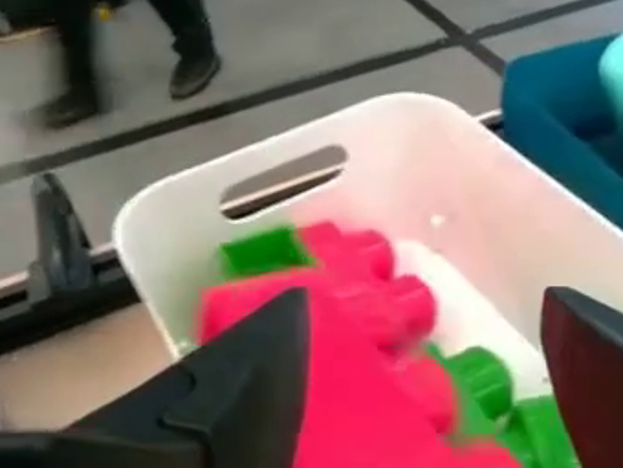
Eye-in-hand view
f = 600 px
How far past the fingertips, in the pointing direction, is the red brick seen at (343,362)? Roughly is fine.
Answer:
About 4 cm.
If the end effector should aim straight at the red brick seen at (343,362), what in-plane move is needed? Roughly is fine.
Answer:
I'd say 2 cm to the left and 4 cm down.
